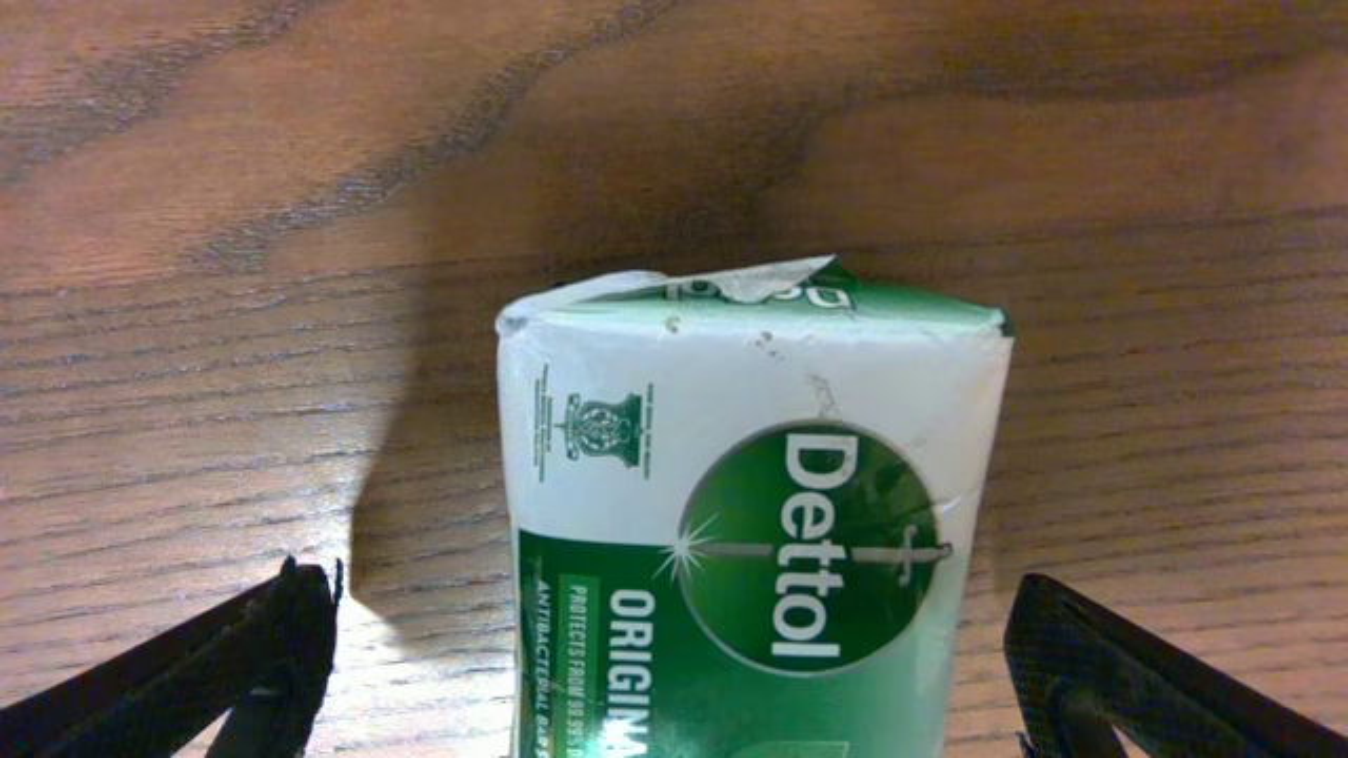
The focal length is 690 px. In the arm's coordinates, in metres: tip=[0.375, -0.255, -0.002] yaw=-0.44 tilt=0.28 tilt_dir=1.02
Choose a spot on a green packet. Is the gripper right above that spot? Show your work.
Green packet: at (750, 407)
Where the gripper would land: (666, 626)
Offset right in the picture: about 0.008 m
Offset up in the picture: about 0.035 m
Picture right, in the arm's axes = (cos(yaw), sin(yaw)) = (cos(-0.44), sin(-0.44)) = (0.905, -0.426)
Picture up, in the arm's axes = (-sin(yaw), cos(yaw)) = (0.426, 0.905)
Move = offset right * picture right + offset up * picture up = 0.008 * (0.905, -0.426) + 0.035 * (0.426, 0.905) = (0.022, 0.028) m
New position = tip + move = (0.375, -0.255) + (0.022, 0.028) = (0.397, -0.227) m
Length of the move = sqrt(0.022^2 + 0.028^2) = 0.036 m
Lined up (within 0.02 m)? 0.036 >= 0.02, so no
